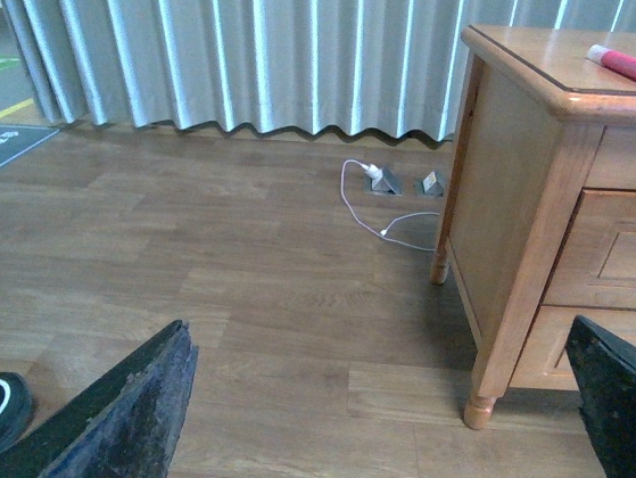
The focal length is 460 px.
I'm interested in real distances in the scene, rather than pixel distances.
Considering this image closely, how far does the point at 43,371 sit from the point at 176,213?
55.2 centimetres

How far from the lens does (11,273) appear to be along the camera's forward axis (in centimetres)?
101.5

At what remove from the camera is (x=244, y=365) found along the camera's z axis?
0.80 m

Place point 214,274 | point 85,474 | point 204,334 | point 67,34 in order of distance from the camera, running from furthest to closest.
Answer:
point 67,34 > point 214,274 > point 204,334 > point 85,474

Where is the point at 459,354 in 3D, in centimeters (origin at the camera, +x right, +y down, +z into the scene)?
(25.9, 21.2, 82.1)

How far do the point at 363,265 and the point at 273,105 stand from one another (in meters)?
0.87

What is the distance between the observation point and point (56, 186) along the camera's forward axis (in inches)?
53.94

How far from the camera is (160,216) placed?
4.018 ft

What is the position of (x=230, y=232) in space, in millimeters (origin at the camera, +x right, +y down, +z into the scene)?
(-222, -15, 1164)

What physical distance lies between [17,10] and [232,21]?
27.96 inches

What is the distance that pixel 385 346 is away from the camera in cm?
83.9

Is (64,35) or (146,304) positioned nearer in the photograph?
(146,304)

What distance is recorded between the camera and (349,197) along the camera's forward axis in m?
1.34

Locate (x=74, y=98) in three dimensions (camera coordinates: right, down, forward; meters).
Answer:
(-0.901, -0.520, 1.705)

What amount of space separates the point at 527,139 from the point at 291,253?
684mm

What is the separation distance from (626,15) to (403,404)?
1427 mm

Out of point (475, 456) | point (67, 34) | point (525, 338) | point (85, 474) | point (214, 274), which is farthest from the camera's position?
point (67, 34)

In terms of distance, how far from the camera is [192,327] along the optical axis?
88.4 centimetres

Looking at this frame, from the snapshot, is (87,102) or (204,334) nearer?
(204,334)

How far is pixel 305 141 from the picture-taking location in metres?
1.70

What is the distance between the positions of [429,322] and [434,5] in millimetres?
1077

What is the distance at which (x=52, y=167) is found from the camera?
147.8 cm

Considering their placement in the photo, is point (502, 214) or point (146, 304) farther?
point (146, 304)
